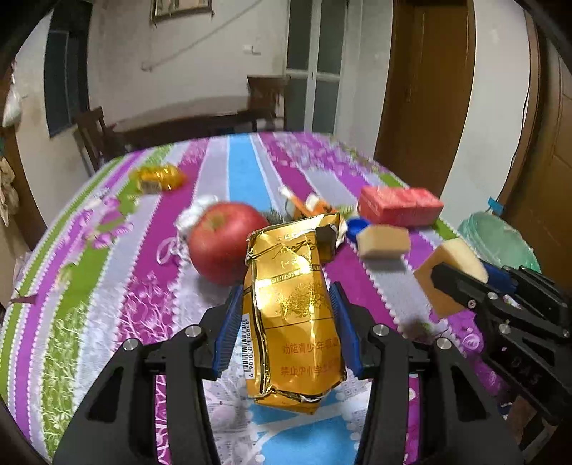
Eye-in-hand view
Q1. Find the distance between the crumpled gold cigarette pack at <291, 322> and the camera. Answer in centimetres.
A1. 8.9

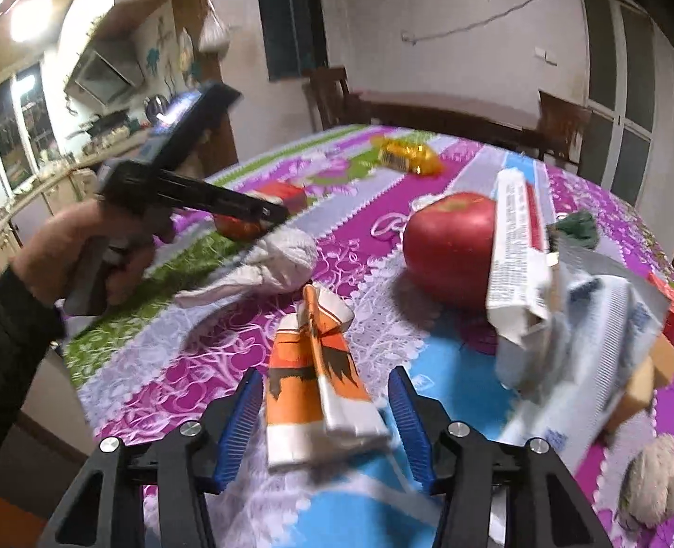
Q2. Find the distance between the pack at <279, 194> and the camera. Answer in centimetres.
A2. 27.8

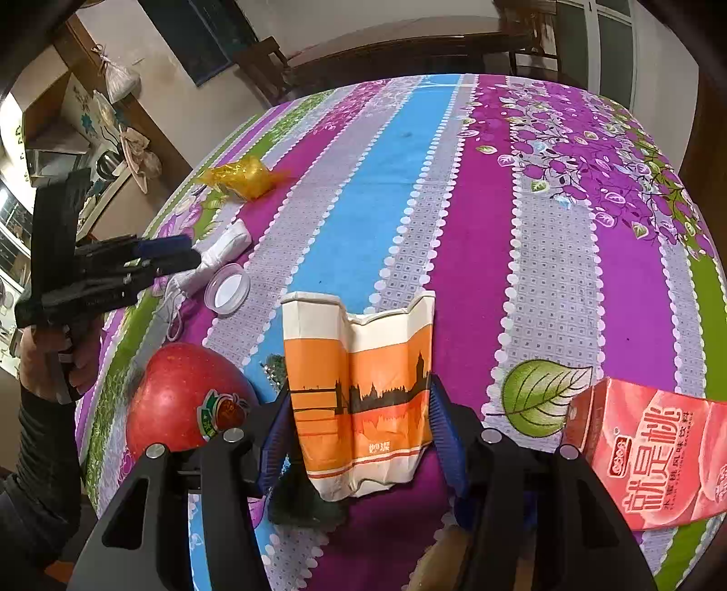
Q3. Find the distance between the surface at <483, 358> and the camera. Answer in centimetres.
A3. 12.4

